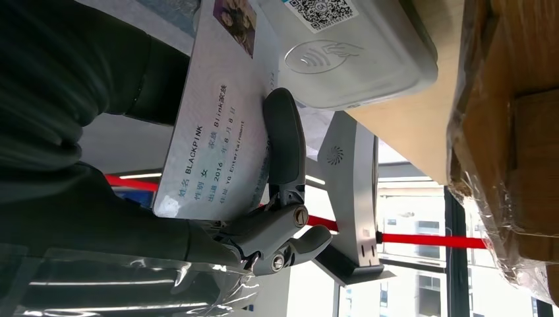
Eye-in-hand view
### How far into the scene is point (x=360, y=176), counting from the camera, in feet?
Roughly 4 feet.

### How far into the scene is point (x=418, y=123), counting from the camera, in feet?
Roughly 1 foot.

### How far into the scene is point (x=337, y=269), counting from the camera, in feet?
Roughly 4 feet.

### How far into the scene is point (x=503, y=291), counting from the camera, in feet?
Roughly 9 feet.

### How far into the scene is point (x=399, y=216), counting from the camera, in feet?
Roughly 12 feet.

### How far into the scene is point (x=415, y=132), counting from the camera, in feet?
Roughly 1 foot.

